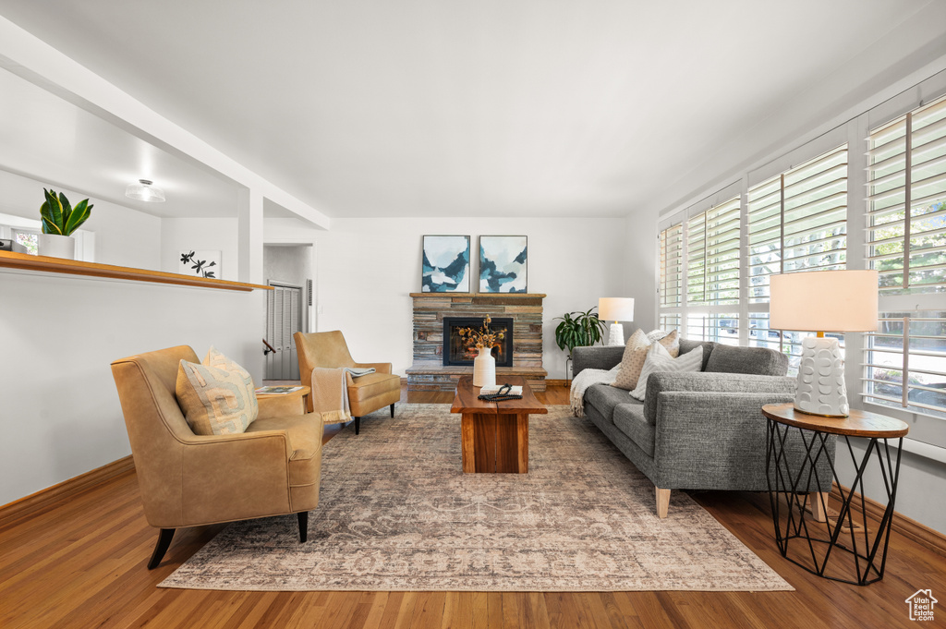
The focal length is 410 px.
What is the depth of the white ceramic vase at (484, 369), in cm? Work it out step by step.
Edge pixels: (483, 347), (483, 386)
Physical span ≈ 31.4 cm
Span in pixels = 386 − 347 = 39 px
Depth = focal length × physical span / span in pixels = 410 × 31.4 / 39 = 330.1 cm
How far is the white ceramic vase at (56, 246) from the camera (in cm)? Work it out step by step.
Edge pixels: (37, 244), (75, 248)
Physical span ≈ 20.3 cm
Span in pixels = √((75 − 37)² + (248 − 244)²) = 38 px
Depth = focal length × physical span / span in pixels = 410 × 20.3 / 38 = 219.0 cm
